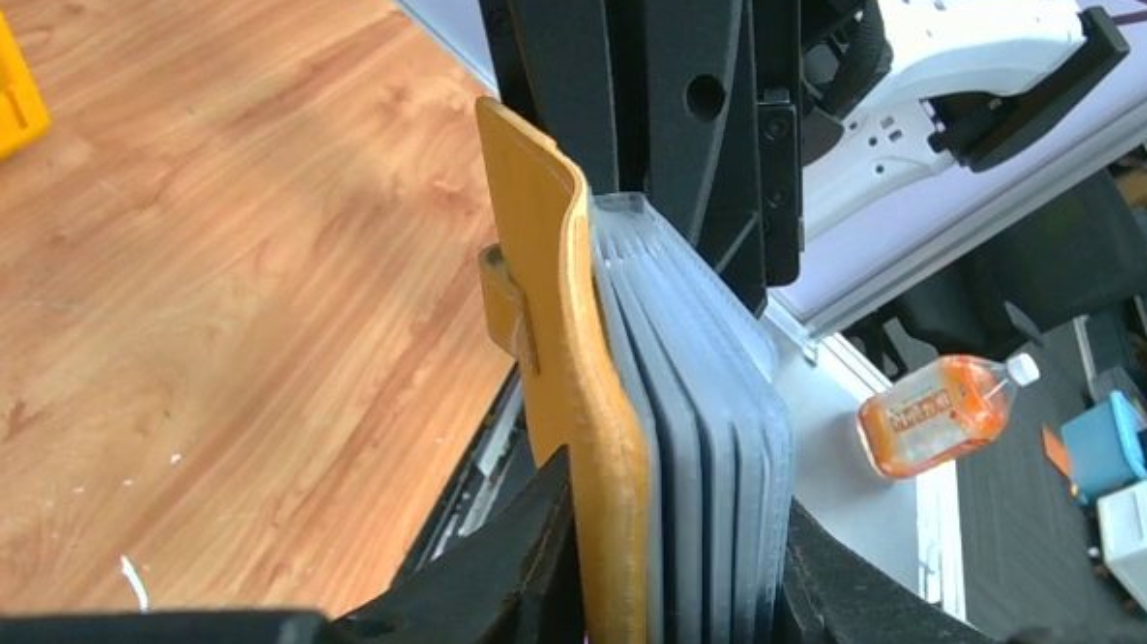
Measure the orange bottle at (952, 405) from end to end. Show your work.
True size ≈ 20.1 cm
Edges: (867, 448), (1035, 364)
Size in the image = √((1035 - 867)² + (448 - 364)²) = 188 px
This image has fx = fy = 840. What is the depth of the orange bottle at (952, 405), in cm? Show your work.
Distance = focal length · true size / size in the image = 840 · 20.1 / 188 = 89.8 cm
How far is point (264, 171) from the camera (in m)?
0.577
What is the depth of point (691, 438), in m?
0.085
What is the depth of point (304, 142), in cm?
61.2
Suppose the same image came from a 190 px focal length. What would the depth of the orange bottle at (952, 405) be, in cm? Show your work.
Distance = focal length · true size / size in the image = 190 · 20.1 / 188 = 20.3 cm
